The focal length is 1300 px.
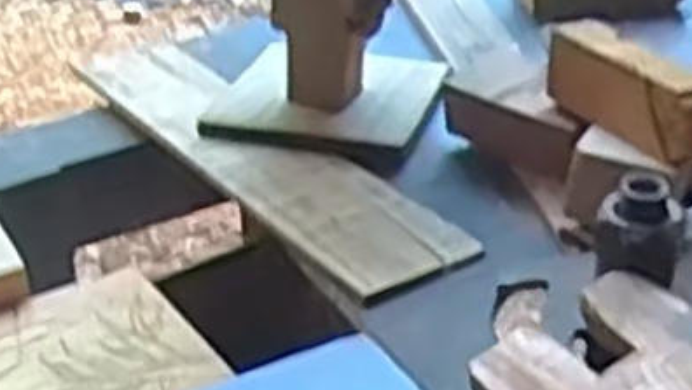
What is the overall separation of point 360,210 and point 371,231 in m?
0.02

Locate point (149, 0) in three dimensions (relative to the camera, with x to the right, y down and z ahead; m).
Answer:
(-0.381, -0.377, 2.511)

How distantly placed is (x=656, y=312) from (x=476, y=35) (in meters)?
0.35

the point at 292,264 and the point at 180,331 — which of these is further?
the point at 292,264

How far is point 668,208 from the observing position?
22.56 inches

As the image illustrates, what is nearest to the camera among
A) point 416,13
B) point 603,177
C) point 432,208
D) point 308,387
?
point 308,387

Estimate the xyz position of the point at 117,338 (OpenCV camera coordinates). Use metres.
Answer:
(-0.106, 0.067, 0.597)

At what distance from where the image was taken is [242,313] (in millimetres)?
624

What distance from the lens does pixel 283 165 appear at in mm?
725

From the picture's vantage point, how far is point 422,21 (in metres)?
0.87

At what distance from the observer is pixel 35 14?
2428mm

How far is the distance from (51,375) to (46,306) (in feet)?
0.18

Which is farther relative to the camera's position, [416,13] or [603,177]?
[416,13]

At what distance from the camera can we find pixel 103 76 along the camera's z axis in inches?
32.11

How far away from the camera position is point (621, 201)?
57.2 centimetres

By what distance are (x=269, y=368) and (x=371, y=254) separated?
3.70 inches

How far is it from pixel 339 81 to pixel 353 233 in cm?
12.6

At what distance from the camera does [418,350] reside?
592 millimetres

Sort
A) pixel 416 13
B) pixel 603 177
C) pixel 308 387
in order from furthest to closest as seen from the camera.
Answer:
pixel 416 13 → pixel 603 177 → pixel 308 387

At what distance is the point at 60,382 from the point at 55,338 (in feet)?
0.10

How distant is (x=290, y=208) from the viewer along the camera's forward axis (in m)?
0.68

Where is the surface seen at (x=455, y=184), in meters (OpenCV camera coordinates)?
(0.059, -0.006, 0.720)

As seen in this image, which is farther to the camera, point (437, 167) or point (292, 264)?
point (437, 167)
